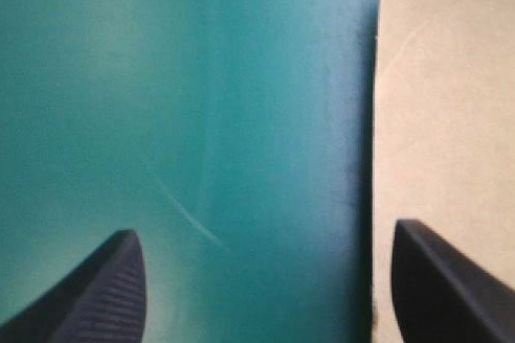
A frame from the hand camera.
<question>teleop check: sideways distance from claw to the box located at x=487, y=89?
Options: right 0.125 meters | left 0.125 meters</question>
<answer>right 0.125 meters</answer>
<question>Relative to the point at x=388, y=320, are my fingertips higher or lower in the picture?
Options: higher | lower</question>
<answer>higher</answer>
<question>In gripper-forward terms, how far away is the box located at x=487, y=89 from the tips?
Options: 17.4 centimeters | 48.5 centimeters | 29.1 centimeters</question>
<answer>17.4 centimeters</answer>
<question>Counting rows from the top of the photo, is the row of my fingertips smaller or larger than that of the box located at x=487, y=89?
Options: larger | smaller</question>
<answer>larger</answer>
